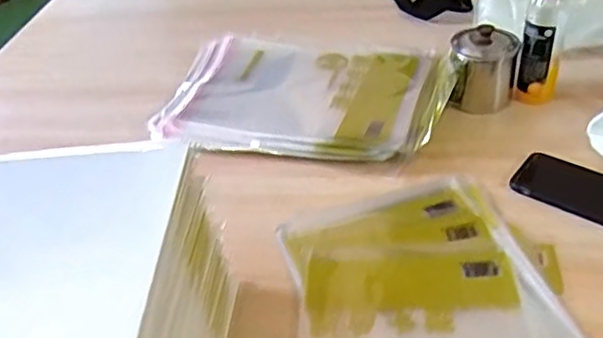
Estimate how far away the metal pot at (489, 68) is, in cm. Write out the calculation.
Edge pixels: (484, 24), (484, 114)
Actual size ≈ 12.5 cm
Size in pixels = 114 - 24 = 90 px
Focal length ≈ 620 px
Distance = focal length · actual size / size in pixels = 620 · 12.5 / 90 = 86.1 cm
